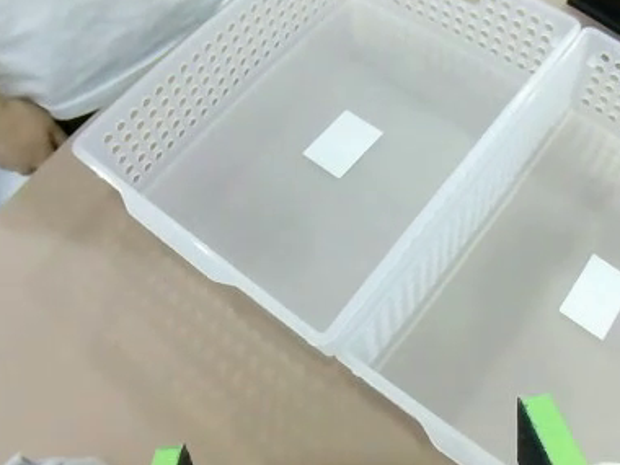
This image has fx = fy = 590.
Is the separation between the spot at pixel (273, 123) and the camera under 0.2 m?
Nope.
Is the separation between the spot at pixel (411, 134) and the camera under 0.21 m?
Nope.
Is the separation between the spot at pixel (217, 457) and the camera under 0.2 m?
Nope.
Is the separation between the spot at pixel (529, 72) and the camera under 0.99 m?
Yep.
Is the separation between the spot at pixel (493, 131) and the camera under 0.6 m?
Yep.
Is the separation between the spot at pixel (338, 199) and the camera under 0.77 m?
Yep.
